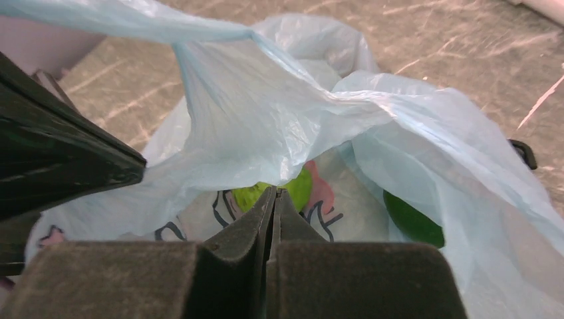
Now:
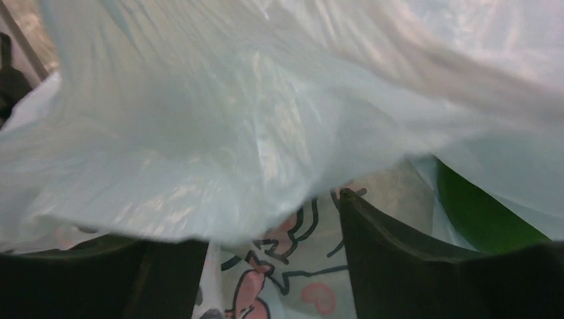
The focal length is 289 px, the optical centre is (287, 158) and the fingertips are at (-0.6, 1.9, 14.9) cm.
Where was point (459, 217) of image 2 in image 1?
[399, 219]
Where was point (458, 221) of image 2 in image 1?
[399, 223]
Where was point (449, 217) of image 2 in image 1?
[395, 222]
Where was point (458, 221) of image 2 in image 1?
[399, 223]
